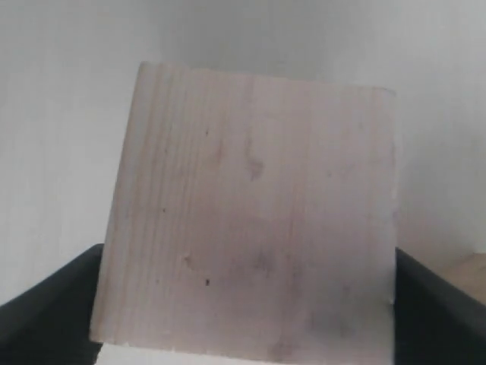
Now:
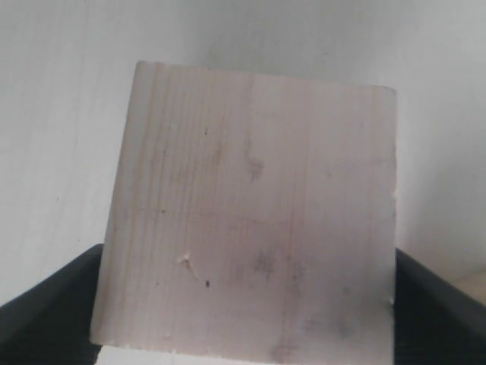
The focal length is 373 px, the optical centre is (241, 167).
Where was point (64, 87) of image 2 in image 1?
[24, 126]
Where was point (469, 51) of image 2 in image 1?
[420, 41]
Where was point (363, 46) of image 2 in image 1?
[315, 49]
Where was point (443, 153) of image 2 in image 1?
[406, 144]
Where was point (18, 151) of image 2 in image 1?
out of view
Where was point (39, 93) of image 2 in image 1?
out of view
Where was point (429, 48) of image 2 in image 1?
[380, 43]
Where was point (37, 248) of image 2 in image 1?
[12, 290]
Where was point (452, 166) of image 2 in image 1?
[417, 156]
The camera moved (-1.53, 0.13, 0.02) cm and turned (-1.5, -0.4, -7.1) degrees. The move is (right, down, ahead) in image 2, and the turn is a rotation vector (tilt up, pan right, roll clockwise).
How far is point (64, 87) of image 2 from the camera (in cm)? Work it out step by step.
In image 1: (24, 126)
Lens distortion: small
Corrected for the turn = (24, 126) rotated by (1.5, 0.4, 7.1) degrees = (34, 90)
Parallax in x = 34 - 64 = -30 px
Pixels from centre = 34 - 241 = -207 px
Depth = (focal length * move right - pixels from centre * move ahead) / parallax = (373 * (-1.53) - (-207) * 0.02) / (-30) = (-570.69 - (-4.14)) / (-30) = -566.55 / (-30) = 18.9 cm
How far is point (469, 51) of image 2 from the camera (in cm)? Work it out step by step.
In image 1: (420, 41)
Lens distortion: small
Corrected for the turn = (420, 41) rotated by (1.5, 0.4, 7.1) degrees = (440, 53)
Parallax in x = 440 - 469 = -29 px
Pixels from centre = 440 - 241 = 199 px
Depth = (focal length * move right - pixels from centre * move ahead) / parallax = (373 * (-1.53) - 199 * 0.02) / (-29) = (-570.69 - 3.98) / (-29) = -574.67 / (-29) = 19.8 cm
